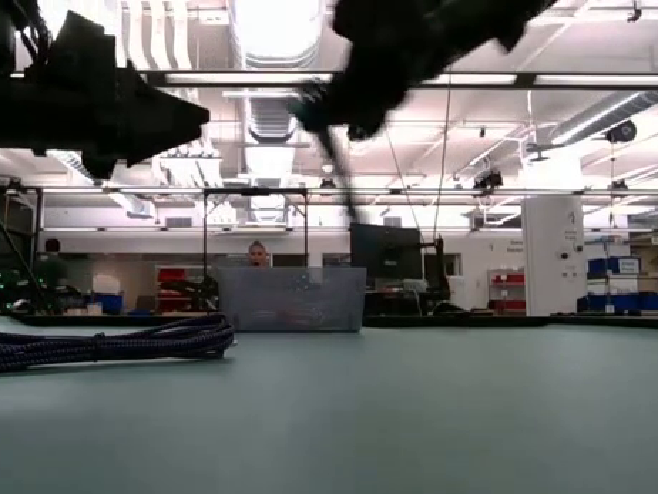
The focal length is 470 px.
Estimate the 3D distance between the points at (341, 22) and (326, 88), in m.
0.088
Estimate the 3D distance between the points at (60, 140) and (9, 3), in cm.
12.2
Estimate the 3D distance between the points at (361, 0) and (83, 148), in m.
0.274
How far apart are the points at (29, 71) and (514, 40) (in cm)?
42.0
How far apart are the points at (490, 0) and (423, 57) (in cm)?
11.2
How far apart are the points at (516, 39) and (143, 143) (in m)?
0.353
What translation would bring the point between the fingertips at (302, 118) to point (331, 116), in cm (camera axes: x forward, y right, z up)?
-0.5, 2.5, 0.1
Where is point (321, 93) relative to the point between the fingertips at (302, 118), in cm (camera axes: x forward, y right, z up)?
-1.1, 1.6, 2.0
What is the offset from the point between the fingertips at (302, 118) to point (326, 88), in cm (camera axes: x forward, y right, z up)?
-1.2, 2.0, 2.3
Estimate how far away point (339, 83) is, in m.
0.411
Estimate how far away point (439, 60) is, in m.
0.414
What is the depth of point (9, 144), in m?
0.372
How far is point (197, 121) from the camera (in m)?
0.399
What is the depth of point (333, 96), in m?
0.411
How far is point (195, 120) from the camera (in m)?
0.399
